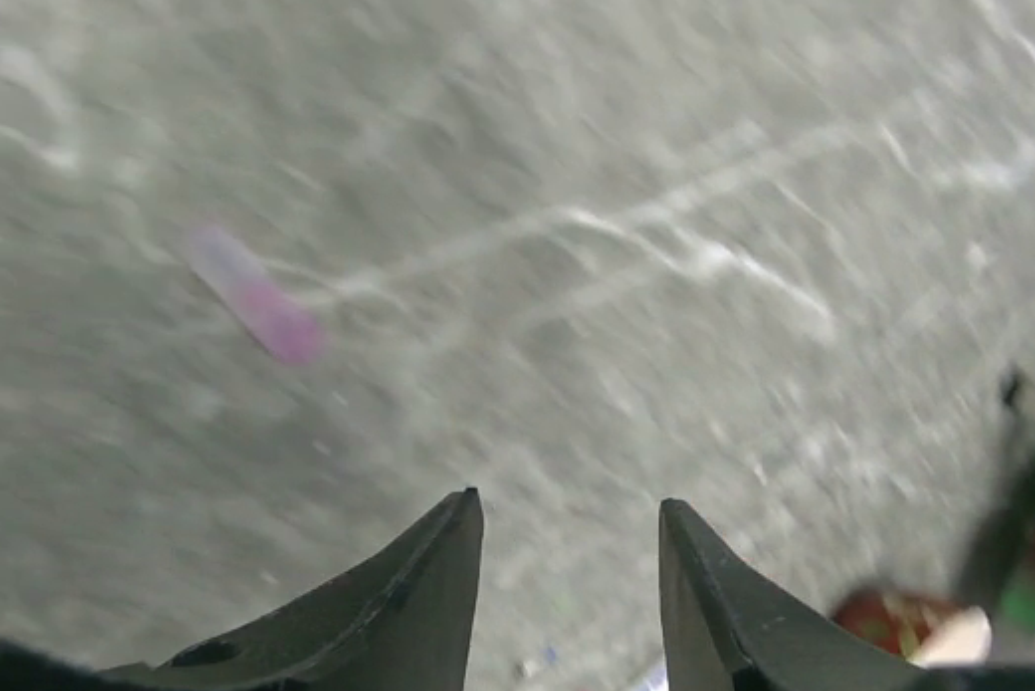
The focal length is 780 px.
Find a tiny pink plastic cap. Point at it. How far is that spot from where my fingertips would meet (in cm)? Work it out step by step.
Where the fingertips would meet: pixel (569, 512), depth: about 14.9 cm
Tiny pink plastic cap: pixel (257, 297), depth: about 19.2 cm
Forward = object depth - fingertip depth = 19.2 - 14.9 = 4.3 cm
Right of the fingertips: about -7.9 cm
Down from the fingertips: about -4.8 cm
Straight-line distance = sqrt(forward^2 + right^2 + down^2) = sqrt(4.3^2 + (-7.9)^2 + (-4.8)^2) = 10.2 cm
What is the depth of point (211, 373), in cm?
19.3
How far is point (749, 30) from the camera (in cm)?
24.4
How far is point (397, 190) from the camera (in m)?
0.200
